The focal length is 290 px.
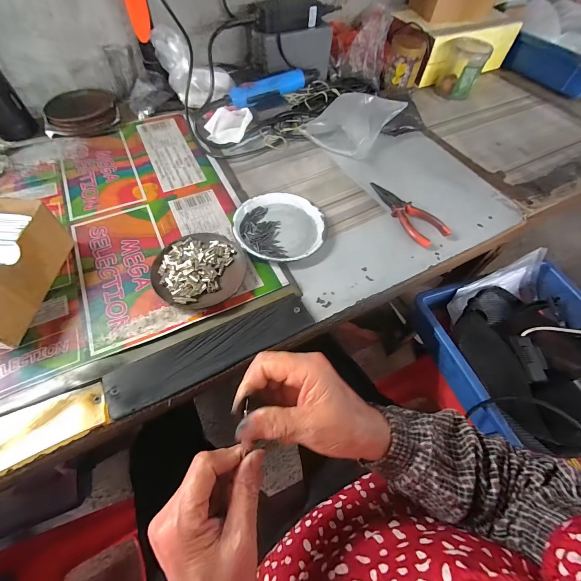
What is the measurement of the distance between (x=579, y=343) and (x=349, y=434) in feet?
1.67

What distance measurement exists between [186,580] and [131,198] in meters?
0.46

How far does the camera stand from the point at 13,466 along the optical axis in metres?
0.26

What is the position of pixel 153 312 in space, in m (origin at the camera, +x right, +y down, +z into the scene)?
(-0.165, 0.026, 0.349)

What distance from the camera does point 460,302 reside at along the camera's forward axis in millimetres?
519

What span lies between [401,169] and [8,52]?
2.277ft

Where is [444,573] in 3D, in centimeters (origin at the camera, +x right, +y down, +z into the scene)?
(10.4, 19.1, 19.6)

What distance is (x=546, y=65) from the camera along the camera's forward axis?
2.324 ft

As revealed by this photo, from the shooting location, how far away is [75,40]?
50.7 centimetres

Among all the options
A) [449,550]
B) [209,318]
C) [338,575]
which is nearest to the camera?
[449,550]

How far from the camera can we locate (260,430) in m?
0.20

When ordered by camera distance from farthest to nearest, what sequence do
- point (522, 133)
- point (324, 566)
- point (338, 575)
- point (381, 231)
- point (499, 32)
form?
point (499, 32)
point (522, 133)
point (381, 231)
point (324, 566)
point (338, 575)

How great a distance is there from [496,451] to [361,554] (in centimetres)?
15.1

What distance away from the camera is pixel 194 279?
35.4cm

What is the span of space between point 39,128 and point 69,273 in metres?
0.36

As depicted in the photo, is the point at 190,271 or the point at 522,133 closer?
the point at 190,271

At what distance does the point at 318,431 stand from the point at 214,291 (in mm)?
215

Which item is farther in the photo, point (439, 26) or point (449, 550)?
point (439, 26)

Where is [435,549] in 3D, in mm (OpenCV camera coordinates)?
(108, 194, 217)

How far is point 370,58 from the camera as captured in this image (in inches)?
25.01

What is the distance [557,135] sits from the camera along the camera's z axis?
613 mm

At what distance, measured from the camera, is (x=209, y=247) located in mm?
383
